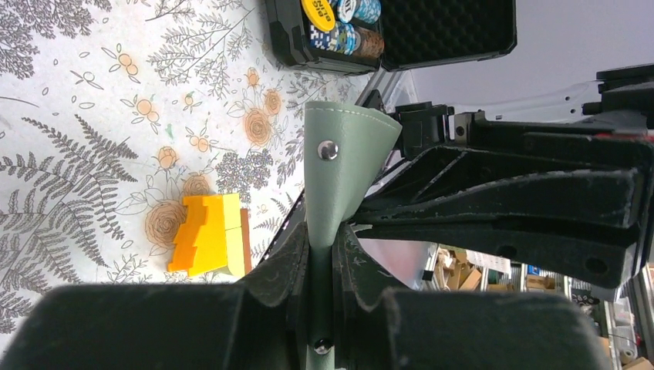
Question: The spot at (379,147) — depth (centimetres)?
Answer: 13.0

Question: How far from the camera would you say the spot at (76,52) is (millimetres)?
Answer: 228

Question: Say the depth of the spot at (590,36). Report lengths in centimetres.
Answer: 60.9

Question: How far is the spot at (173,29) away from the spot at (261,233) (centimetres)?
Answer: 21.8

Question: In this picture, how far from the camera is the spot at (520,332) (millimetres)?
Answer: 30

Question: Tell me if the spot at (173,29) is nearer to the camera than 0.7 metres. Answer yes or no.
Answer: yes

